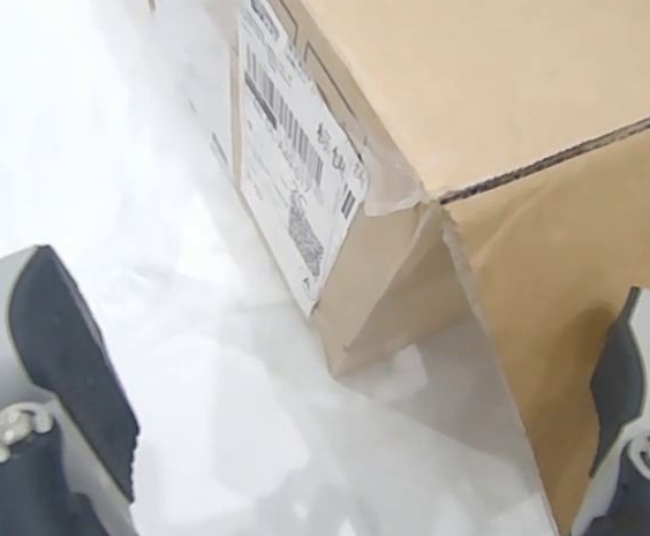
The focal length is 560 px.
> Is the spot at 168,88 nearer to the point the photo was taken from than the spot at 573,326? Answer in JSON.
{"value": false}
> Camera-to-spot at 557,125 range in millimetres? Answer in JSON.
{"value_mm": 139}
> Estimate how far from the lens the spot at 414,487 is. (in millimetres) Answer in JSON.
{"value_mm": 247}
> Depth of the spot at 40,165 from the viewer in millimetres? Answer in JSON.
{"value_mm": 290}
